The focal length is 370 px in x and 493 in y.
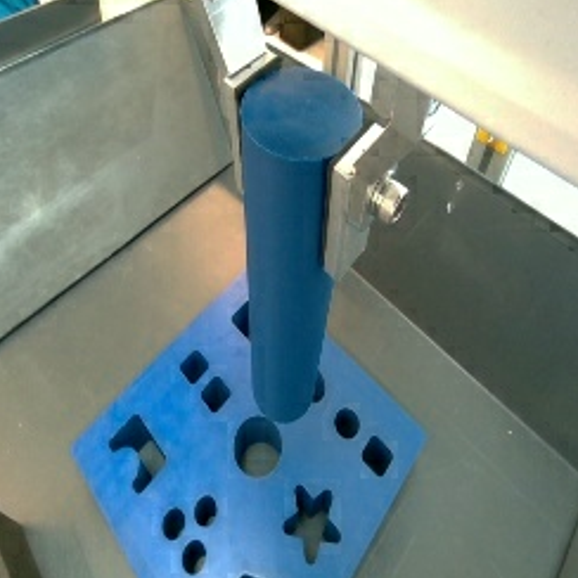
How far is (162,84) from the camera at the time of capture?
53.8cm

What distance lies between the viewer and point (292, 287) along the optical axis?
143 millimetres

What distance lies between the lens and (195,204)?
54.9 centimetres

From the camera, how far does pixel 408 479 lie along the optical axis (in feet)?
1.19

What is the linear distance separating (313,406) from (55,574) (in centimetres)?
25.5

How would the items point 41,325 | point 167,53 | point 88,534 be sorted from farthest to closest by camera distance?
point 167,53 → point 41,325 → point 88,534

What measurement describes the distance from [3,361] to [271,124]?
0.46 meters

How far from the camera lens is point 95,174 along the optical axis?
0.49 meters

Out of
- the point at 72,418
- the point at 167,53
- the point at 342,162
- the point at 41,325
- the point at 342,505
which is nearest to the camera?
the point at 342,162

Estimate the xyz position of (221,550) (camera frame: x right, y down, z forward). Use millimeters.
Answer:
(-53, 154, 286)

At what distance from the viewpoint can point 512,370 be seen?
382mm

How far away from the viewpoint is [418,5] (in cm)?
7.6

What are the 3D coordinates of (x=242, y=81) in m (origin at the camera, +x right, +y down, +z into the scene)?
(-0.016, -0.053, 0.124)

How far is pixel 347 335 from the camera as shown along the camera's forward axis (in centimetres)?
44.3

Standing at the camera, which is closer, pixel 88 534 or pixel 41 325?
pixel 88 534

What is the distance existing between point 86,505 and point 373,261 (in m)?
0.37

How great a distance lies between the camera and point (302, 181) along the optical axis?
0.11 metres

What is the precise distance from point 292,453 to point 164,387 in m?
0.13

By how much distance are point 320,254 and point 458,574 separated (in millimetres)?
307

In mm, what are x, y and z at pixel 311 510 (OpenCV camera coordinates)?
(20, 145, 323)

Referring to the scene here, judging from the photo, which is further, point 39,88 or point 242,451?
point 39,88

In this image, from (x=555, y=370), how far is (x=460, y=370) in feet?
0.30

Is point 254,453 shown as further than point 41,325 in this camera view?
No
